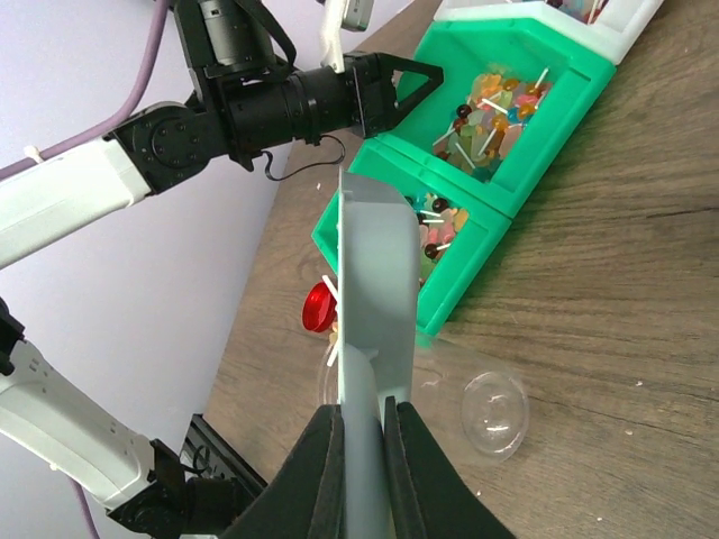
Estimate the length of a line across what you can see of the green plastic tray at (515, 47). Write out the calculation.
Physical size ~ 12.0 cm
Edges: (446, 178), (538, 23)
Size in the image = sqrt((538 - 446)**2 + (178 - 23)**2) = 180 px
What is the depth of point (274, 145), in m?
0.391
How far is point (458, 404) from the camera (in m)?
0.336
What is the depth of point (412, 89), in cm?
43.5
